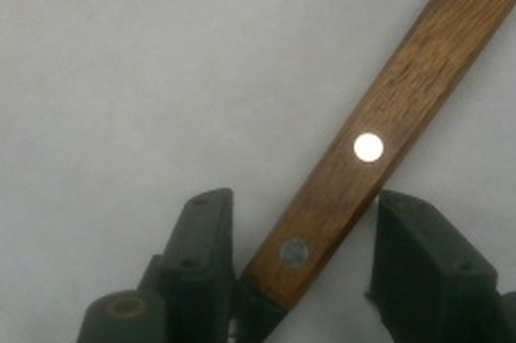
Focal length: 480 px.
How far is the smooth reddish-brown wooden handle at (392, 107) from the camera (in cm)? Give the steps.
True span ≈ 1.4 cm
Edges: (369, 90), (422, 128)
Span in pixels = √((422 − 369)² + (128 − 90)²) = 65 px
Depth = focal length × true span / span in pixels = 480 × 1.4 / 65 = 10.3 cm
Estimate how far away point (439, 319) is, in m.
0.069
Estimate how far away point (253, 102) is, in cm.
11.7
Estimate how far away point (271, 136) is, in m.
0.116
